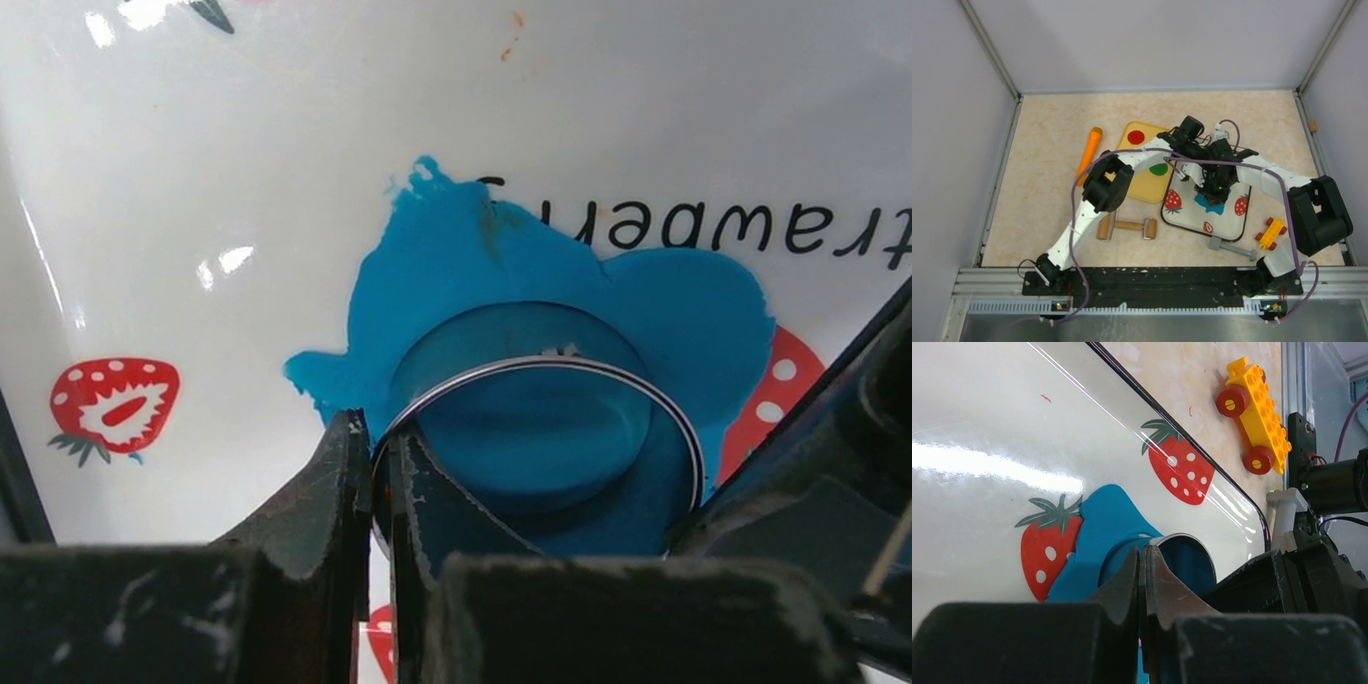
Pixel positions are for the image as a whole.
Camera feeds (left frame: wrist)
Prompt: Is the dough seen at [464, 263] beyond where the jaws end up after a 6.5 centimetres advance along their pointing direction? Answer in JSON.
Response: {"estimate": false}

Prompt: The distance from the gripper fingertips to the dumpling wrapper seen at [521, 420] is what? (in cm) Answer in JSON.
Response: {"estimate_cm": 3.4}

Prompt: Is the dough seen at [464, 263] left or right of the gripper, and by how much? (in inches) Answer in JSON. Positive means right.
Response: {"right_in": 0.8}

